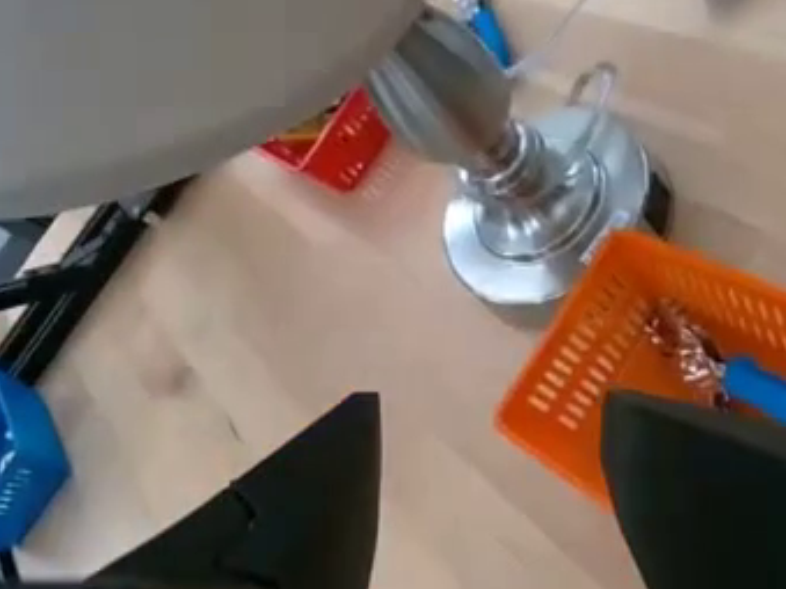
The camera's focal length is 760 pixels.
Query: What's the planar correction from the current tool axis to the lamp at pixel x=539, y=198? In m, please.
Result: right 0.046 meters, then down 0.035 meters
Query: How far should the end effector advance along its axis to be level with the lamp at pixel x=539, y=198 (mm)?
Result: 297 millimeters
